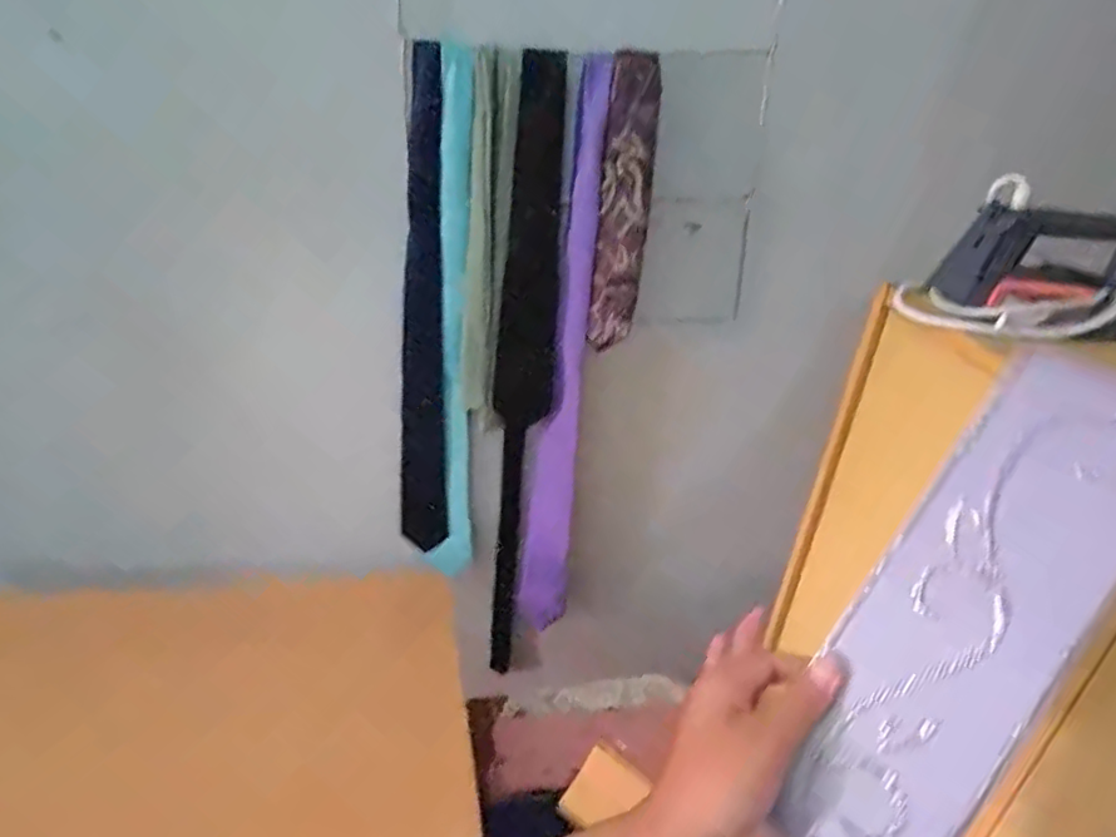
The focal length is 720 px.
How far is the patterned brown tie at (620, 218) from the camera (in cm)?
91.1
